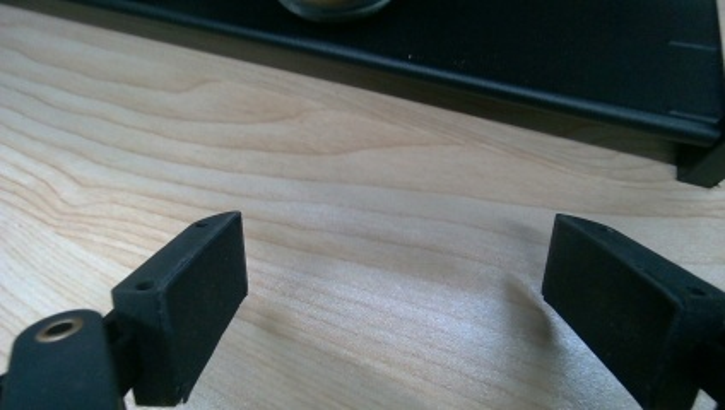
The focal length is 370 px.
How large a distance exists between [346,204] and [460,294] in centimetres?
6.1

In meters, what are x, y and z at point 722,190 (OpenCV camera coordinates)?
(0.146, -0.006, 0.150)

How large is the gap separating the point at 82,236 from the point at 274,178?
9.3 centimetres

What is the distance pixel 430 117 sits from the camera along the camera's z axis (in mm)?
182

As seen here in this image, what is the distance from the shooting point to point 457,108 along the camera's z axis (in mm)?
182

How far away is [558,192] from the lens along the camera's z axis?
0.16 metres

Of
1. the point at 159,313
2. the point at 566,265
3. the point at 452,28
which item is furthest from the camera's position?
the point at 452,28

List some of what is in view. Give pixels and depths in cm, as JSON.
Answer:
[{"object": "dark rail", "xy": [515, 89], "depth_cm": 15.3}]

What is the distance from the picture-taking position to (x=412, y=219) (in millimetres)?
159

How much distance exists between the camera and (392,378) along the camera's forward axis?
12.9cm

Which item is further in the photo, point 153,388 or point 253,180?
point 253,180

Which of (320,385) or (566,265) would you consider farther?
(320,385)

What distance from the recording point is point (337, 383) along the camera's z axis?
132mm

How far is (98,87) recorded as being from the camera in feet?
0.71

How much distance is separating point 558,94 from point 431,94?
0.06 meters

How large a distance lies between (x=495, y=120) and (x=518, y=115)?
11mm

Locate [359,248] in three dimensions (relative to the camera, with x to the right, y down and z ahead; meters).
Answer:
(-0.001, 0.018, 0.155)

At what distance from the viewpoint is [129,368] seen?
6.3 cm
